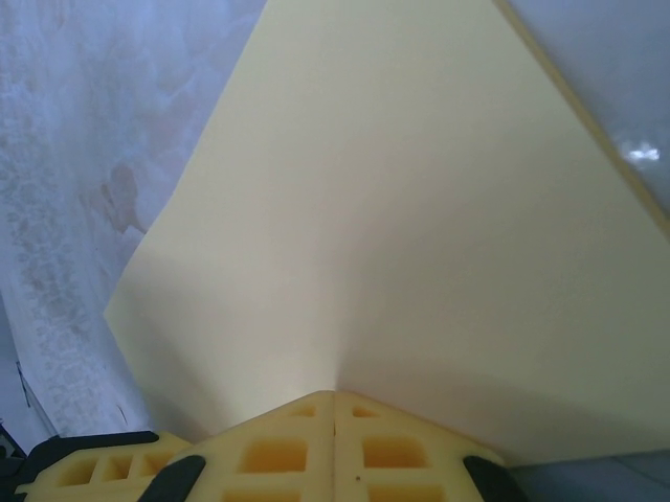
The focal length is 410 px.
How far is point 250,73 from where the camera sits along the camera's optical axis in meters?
0.089

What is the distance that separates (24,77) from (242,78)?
0.198m

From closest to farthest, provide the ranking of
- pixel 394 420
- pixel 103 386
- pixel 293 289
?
pixel 394 420
pixel 293 289
pixel 103 386

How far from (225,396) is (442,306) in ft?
0.297

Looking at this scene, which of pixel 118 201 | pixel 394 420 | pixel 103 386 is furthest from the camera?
pixel 103 386

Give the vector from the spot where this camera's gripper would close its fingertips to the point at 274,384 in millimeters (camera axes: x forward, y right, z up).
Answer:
(16, -17, 1)

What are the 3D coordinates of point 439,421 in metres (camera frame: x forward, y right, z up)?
(0.074, 0.019, -0.030)

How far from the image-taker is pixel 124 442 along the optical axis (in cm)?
14.3

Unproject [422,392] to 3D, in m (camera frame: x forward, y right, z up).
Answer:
(0.075, 0.016, -0.025)

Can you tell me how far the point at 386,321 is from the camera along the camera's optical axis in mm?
77

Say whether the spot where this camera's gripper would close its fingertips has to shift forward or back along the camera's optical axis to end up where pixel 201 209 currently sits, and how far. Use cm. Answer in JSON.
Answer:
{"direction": "forward", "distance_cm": 2.3}

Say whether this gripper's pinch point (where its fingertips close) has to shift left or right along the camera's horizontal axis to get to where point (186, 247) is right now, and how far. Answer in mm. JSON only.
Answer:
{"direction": "left", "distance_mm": 47}

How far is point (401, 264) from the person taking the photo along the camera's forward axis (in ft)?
0.236

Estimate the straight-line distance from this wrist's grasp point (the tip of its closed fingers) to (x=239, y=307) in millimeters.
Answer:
40

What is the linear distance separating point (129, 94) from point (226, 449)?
0.118 meters

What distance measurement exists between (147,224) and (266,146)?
0.076 meters

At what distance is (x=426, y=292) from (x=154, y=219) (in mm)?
106

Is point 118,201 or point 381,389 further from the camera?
point 118,201

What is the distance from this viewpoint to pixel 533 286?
5.7 centimetres

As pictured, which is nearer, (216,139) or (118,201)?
(216,139)

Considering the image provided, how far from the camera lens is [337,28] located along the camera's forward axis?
0.071 m

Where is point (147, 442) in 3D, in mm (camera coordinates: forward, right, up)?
(143, -66, -66)

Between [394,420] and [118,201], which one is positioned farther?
[118,201]

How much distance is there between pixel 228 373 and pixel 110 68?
0.360ft

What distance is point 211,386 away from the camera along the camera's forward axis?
137 mm

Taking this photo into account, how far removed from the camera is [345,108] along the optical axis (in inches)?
2.88

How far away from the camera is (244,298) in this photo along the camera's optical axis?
111 millimetres
